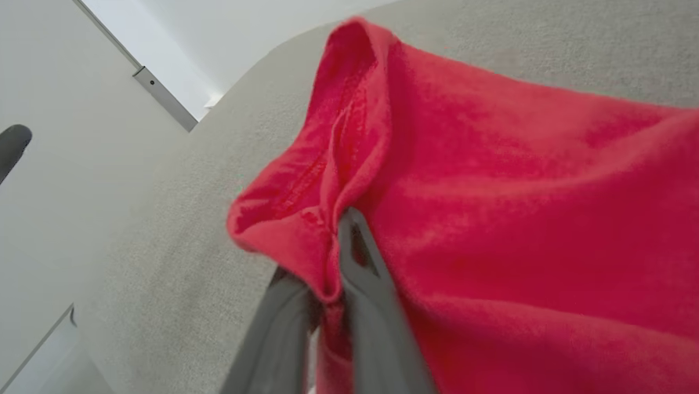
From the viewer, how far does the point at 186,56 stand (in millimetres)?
1088

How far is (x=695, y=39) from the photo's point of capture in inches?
7.50

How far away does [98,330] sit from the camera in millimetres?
322

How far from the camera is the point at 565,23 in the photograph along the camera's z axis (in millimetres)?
249

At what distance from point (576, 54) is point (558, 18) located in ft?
0.179

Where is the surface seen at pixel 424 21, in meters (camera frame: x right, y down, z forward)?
(0.071, -0.166, 0.358)

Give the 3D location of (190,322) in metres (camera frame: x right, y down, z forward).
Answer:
(-0.101, 0.080, 0.246)

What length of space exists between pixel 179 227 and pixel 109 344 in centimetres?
10.3

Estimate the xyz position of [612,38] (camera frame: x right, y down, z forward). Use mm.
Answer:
(153, -92, 219)

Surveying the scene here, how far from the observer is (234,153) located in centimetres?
35.5

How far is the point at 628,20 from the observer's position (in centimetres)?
22.5

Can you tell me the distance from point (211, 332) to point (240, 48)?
0.873 m

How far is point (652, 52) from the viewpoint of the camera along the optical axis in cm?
19.8

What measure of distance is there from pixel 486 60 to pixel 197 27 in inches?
36.45

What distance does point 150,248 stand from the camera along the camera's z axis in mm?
337

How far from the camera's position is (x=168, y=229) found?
13.30 inches

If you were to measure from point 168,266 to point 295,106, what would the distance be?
175 millimetres

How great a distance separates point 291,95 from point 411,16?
0.146 m
